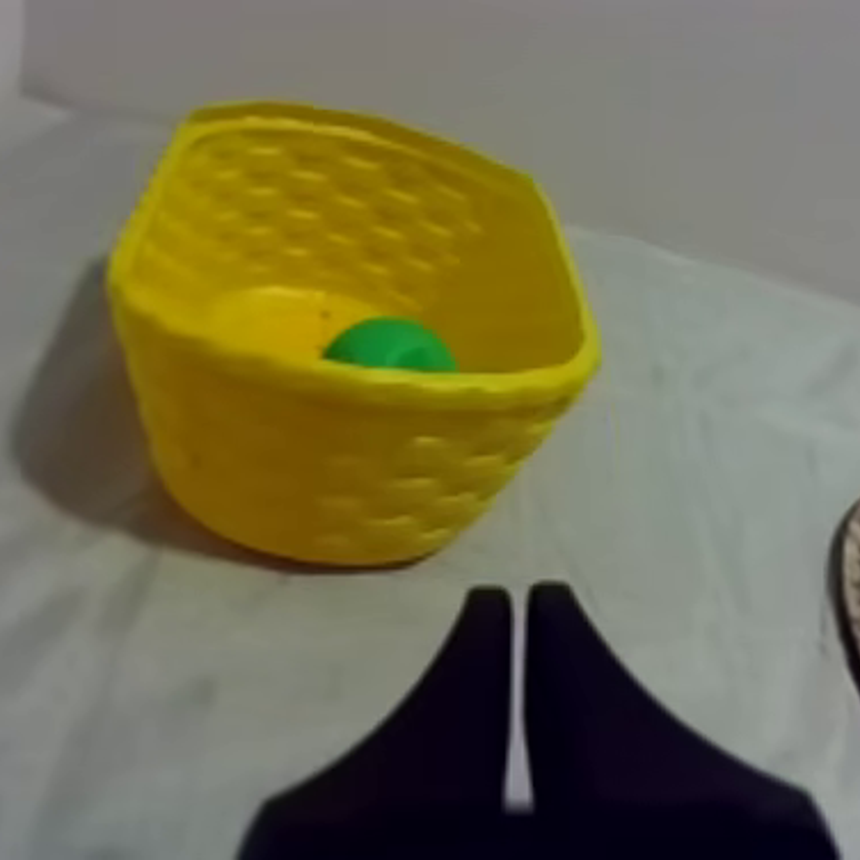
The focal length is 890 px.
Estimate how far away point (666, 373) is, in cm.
56.6
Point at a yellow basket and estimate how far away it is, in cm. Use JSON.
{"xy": [323, 223], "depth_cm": 48.8}
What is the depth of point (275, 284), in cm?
49.8
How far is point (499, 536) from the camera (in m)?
0.411
